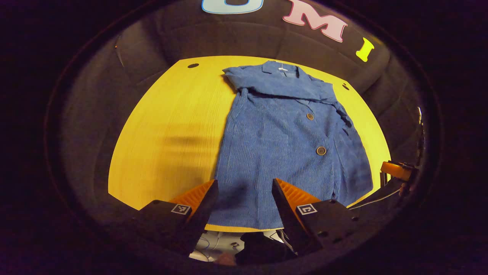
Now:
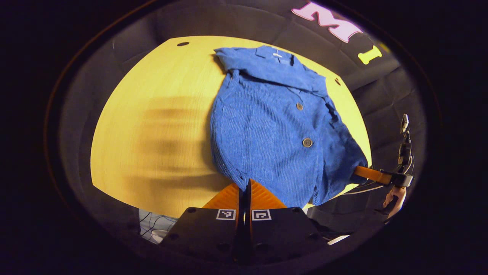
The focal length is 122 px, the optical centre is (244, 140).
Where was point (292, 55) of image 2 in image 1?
[296, 67]
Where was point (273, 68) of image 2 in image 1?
[280, 83]
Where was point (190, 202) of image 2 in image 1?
hidden
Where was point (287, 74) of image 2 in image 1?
[294, 87]
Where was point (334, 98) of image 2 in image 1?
[344, 103]
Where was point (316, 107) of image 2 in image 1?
[327, 115]
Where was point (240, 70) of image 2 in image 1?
[248, 88]
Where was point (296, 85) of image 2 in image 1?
[303, 96]
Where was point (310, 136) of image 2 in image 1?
[323, 144]
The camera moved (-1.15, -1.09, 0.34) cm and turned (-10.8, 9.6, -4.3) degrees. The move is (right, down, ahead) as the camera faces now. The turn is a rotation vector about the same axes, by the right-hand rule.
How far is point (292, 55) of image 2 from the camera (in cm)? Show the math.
Match in image 1: (296, 67)
Lens distortion: too large to triangulate
Depth: about 37.2 cm
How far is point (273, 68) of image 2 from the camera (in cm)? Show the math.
Match in image 1: (280, 83)
Lens distortion: too large to triangulate
Depth: about 30.1 cm
